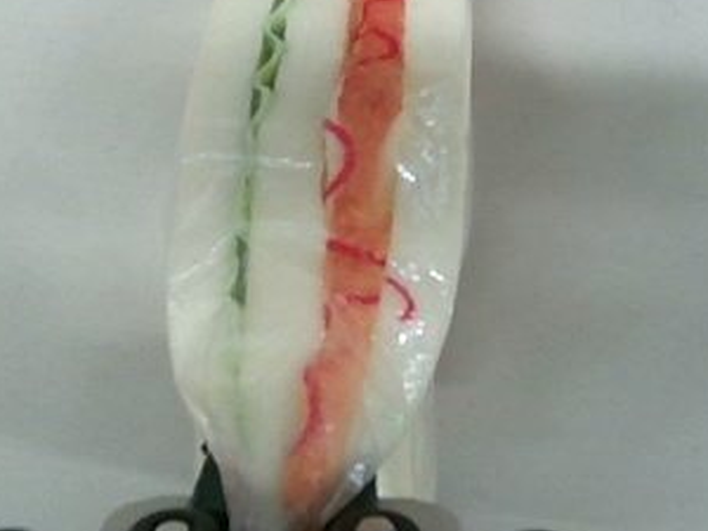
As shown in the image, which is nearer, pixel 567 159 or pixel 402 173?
pixel 402 173

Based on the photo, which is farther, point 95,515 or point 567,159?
point 95,515

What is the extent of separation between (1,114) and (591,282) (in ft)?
0.509

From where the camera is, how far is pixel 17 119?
22.7 centimetres

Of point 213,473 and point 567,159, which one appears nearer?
point 213,473

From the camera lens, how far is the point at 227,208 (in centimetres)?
14.1

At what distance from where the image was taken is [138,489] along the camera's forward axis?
0.267m

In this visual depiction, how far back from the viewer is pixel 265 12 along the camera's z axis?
157mm

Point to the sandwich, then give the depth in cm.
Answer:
[329,225], 13.8 cm

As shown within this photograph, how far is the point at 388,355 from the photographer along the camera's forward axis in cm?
13.5

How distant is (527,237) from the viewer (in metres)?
0.232

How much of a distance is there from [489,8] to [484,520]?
142 millimetres

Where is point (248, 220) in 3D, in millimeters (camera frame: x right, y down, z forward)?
(-16, -7, 139)

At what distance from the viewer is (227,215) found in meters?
0.141

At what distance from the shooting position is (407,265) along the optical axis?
13.7cm

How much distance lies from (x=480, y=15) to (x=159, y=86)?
8.0 centimetres

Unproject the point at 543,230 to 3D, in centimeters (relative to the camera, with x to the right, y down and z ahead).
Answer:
(4.8, -0.9, 23.1)

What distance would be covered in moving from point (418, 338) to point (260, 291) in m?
0.024
